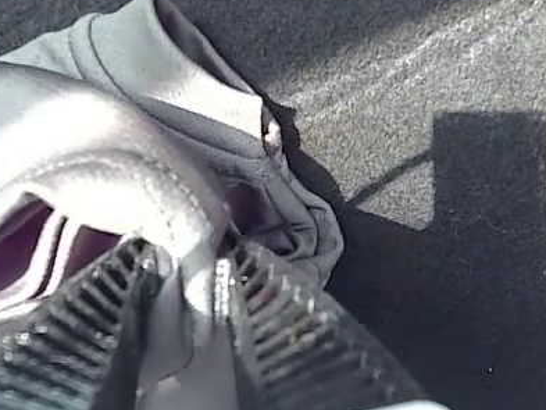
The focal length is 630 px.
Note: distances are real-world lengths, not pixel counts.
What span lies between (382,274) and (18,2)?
0.451ft

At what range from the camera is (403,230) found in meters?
0.20

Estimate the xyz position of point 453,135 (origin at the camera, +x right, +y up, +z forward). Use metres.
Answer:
(0.055, 0.021, 0.195)

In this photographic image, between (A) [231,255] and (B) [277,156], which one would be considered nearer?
(A) [231,255]

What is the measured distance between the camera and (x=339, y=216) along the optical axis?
0.658 ft

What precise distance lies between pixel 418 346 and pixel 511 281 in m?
0.04

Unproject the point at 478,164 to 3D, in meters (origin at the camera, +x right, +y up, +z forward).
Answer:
(0.063, 0.013, 0.199)

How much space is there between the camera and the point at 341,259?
207mm

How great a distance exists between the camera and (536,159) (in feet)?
0.66

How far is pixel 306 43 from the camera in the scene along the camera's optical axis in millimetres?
180

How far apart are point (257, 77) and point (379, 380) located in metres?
0.11

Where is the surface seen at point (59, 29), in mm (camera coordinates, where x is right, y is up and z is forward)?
(-60, 49, 171)

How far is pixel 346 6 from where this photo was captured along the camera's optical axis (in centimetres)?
17.7

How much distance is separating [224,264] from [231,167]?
0.06 metres

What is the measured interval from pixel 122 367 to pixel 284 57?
109mm

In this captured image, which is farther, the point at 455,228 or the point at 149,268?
the point at 455,228

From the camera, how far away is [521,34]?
18.5 centimetres

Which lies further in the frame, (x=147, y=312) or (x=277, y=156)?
(x=277, y=156)

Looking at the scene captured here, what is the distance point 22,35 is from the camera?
170 millimetres

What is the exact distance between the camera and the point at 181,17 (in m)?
0.17
